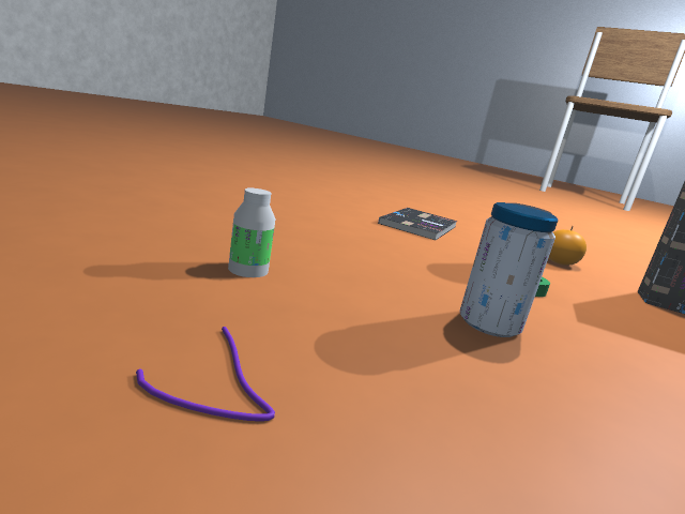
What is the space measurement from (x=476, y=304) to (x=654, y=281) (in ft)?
1.336

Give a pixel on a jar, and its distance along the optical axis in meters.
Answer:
(507,269), 0.459 meters

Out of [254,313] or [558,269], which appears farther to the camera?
[558,269]

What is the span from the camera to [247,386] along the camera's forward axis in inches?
12.55

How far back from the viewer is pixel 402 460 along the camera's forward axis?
283 mm

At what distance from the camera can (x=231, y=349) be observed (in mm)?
362

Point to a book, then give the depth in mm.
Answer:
(419,223), 902 mm

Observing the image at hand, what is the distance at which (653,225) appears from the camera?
1723 millimetres

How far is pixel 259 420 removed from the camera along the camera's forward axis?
11.46 inches

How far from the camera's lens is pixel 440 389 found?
0.369 metres

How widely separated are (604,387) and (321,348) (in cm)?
27.4

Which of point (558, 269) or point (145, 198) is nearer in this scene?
point (145, 198)

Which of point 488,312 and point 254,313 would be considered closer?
point 254,313

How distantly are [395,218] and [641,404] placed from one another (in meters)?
0.563

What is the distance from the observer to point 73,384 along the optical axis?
0.963ft

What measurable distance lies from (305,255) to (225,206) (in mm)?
256

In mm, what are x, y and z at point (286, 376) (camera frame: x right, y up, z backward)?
(-44, -93, -346)

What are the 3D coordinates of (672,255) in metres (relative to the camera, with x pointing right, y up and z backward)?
(0.509, 0.002, -0.682)

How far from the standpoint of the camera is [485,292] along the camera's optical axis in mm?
477

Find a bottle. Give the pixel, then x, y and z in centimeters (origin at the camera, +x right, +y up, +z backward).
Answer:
[252, 235], at (-10.2, 2.5, -50.0)
